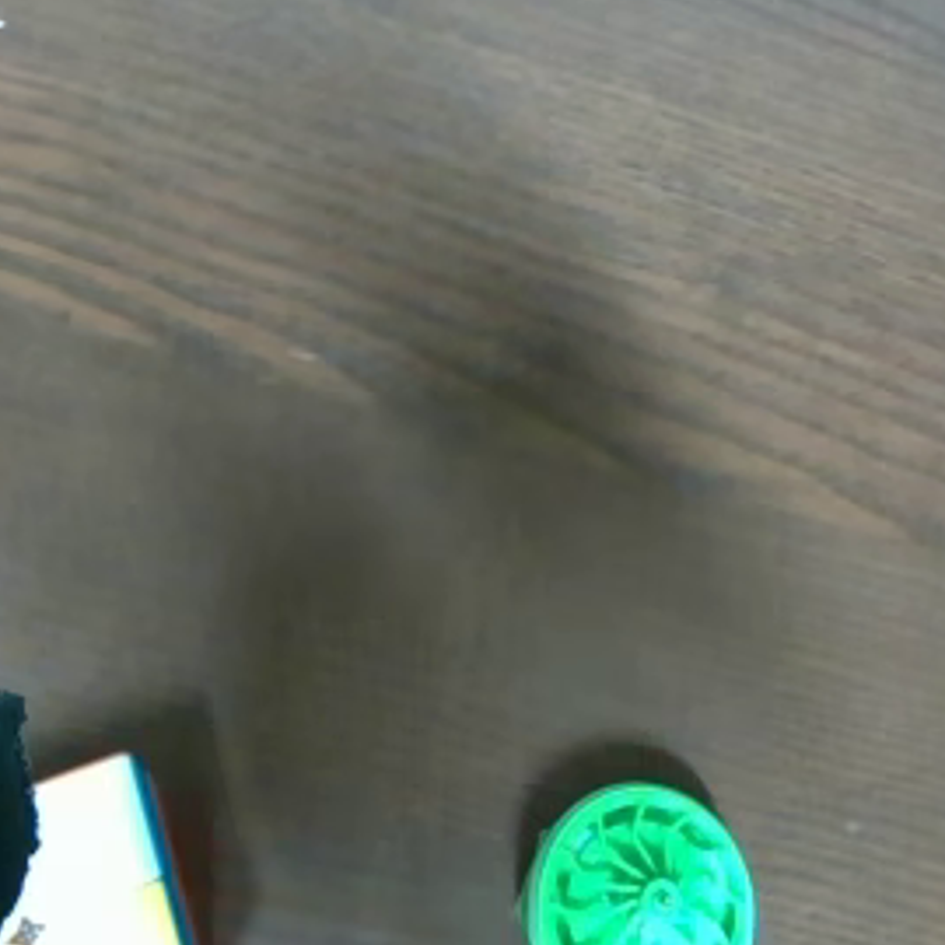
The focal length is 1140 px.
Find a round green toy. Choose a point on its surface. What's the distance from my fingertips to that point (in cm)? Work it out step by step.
Where the fingertips would meet: pixel (548, 754), depth ~ 9.5 cm
Round green toy: pixel (638, 880), depth ~ 25.4 cm
Forward = object depth - fingertip depth = 25.4 - 9.5 = 15.9 cm
Right of the fingertips ~ 1.9 cm
Down from the fingertips ~ 8.5 cm
Straight-line distance = sqrt(forward**2 + right**2 + down**2) = sqrt(15.9**2 + 1.9**2 + 8.5**2) = 18.1 cm
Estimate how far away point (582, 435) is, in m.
0.33
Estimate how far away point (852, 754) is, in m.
0.30
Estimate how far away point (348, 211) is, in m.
0.35
